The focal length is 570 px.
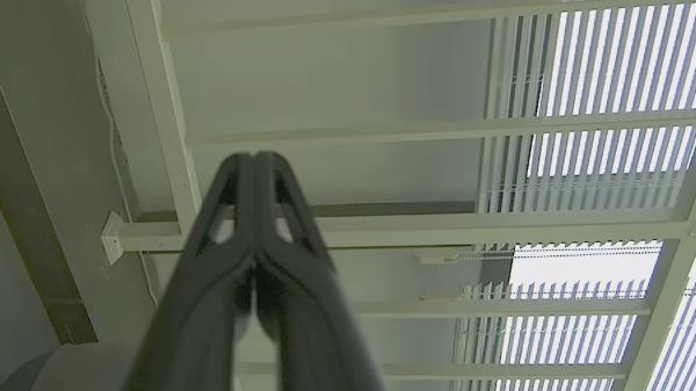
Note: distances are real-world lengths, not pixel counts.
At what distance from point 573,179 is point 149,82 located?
2.635 ft

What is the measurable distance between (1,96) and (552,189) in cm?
97.2

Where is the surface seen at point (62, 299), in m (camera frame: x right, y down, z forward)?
(-0.469, 0.178, 0.884)

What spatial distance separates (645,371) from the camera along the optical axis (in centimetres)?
124.1

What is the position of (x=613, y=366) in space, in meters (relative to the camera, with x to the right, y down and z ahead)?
(0.524, 0.340, 1.288)

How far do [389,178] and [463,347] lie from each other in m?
0.428

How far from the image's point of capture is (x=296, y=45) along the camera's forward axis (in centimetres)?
103.9

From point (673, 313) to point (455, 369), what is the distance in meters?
0.420

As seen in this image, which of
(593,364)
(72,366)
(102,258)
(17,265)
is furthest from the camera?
(593,364)

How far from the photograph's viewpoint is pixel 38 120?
748mm

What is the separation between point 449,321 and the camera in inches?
49.76

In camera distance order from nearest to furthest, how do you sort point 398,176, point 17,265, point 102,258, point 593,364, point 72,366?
point 72,366 < point 17,265 < point 102,258 < point 398,176 < point 593,364

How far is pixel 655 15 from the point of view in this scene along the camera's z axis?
0.982 m

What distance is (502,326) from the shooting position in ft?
4.159

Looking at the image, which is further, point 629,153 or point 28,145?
point 629,153

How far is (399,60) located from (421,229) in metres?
0.313

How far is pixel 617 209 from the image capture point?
1.144 metres

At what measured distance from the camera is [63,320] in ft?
2.987

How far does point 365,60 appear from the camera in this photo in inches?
42.25

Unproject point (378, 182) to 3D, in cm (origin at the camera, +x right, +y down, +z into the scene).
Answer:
(5.6, -2.6, 113.0)

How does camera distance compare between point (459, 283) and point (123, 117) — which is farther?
point (459, 283)

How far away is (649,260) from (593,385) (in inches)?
12.90

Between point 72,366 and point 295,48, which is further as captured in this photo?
point 295,48
